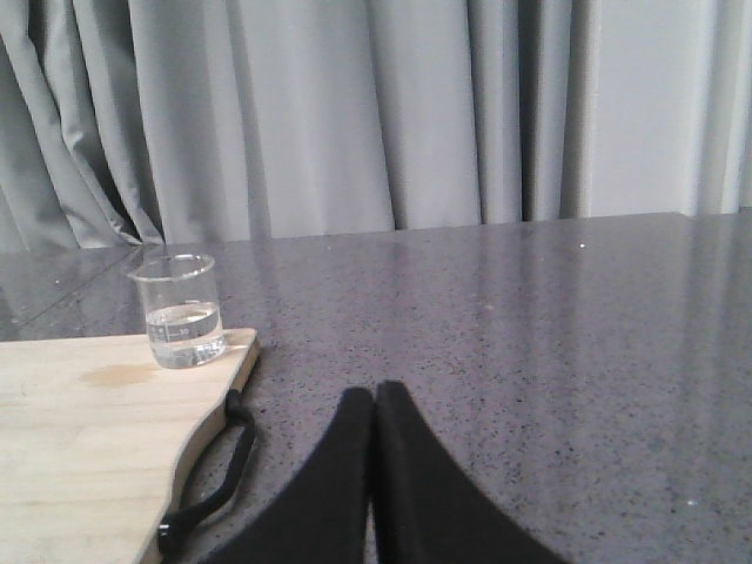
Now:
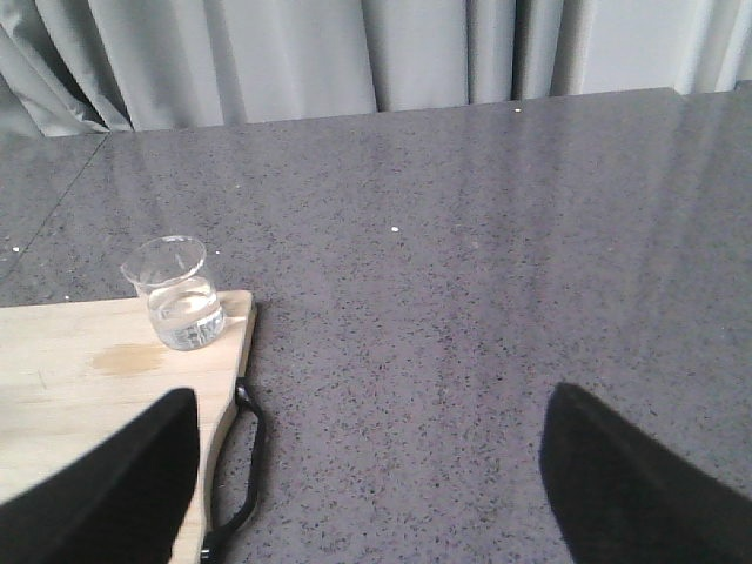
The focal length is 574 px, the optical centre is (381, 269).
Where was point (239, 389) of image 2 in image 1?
[230, 398]
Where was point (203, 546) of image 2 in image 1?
[163, 521]
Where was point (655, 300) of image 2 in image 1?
[685, 343]
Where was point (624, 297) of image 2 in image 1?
[651, 342]
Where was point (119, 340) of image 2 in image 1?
[112, 362]
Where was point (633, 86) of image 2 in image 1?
[639, 211]
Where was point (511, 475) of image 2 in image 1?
[536, 477]
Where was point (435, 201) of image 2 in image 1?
[449, 281]
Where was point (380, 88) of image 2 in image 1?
[398, 210]
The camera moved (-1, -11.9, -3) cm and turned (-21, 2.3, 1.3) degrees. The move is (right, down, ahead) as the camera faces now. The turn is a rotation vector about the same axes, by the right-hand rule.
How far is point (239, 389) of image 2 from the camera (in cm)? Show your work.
Same point in image 1: (230, 398)
Lens distortion: small
Corrected for the turn = (230, 398) rotated by (21, -2.3, -1.3) degrees = (208, 189)
Parallax in y = 189 - 389 = -200 px
Pixels from centre = 189 - 269 = -80 px
Depth = (focal length * move down - pixels from centre * move ahead) / parallax = (574 * (-11.9) - (-80) * (-3)) / (-200) = (-6830.6 - 240) / (-200) = -7070.6 / (-200) = 35.4 cm
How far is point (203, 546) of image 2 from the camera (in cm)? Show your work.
Same point in image 1: (163, 521)
Lens distortion: small
Corrected for the turn = (163, 521) rotated by (21, -2.3, -1.3) degrees = (159, 303)
Parallax in y = 303 - 546 = -243 px
Pixels from centre = 303 - 269 = 34 px
Depth = (focal length * move down - pixels from centre * move ahead) / parallax = (574 * (-11.9) - 34 * (-3)) / (-243) = (-6830.6 - (-102)) / (-243) = -6728.6 / (-243) = 27.7 cm
